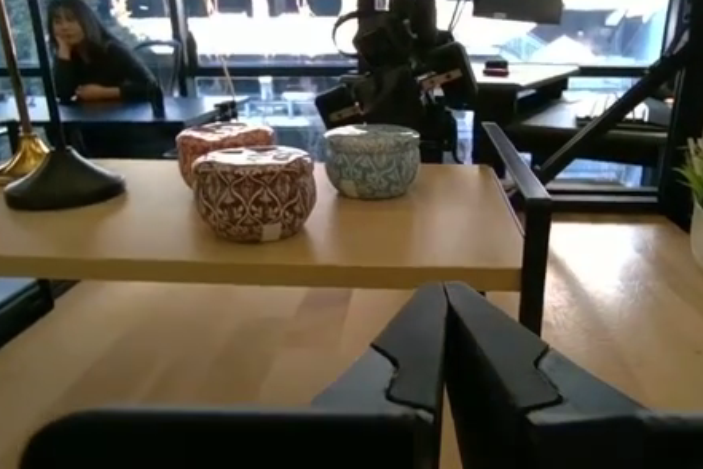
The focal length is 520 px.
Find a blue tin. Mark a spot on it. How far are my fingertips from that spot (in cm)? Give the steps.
Where the fingertips would meet: pixel (440, 304), depth ≈ 11.0 cm
Blue tin: pixel (372, 166), depth ≈ 31.7 cm
Forward = object depth − fingertip depth = 31.7 − 11.0 = 20.7 cm
Right of the fingertips ≈ -2.2 cm
Down from the fingertips ≈ -4.8 cm
Total distance = √(forward² + right² + down²) = √(20.7² + (-2.2)² + (-4.8)²) = 21.4 cm
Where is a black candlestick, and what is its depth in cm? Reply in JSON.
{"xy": [70, 184], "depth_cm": 31.8}
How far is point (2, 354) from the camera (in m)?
0.416
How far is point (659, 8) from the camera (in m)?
3.315
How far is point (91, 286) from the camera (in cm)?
52.9
